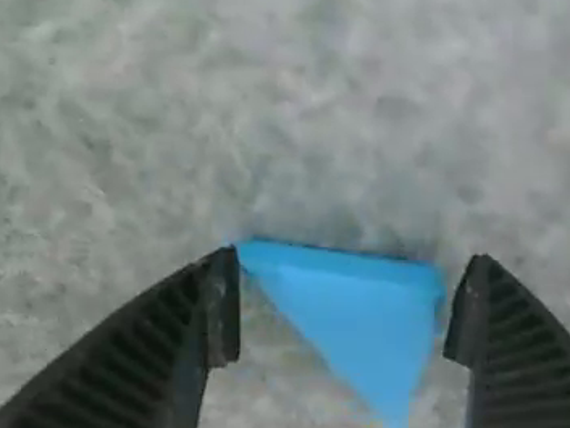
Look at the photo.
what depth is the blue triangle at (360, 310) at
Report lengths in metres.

0.123 m

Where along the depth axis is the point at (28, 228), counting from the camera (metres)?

0.121 m

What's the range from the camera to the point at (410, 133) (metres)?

0.117 m

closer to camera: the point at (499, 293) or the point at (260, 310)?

the point at (499, 293)

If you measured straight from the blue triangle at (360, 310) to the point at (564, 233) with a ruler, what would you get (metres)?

0.038 m

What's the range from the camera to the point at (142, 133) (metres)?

0.113 m

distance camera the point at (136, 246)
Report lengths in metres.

0.124 m

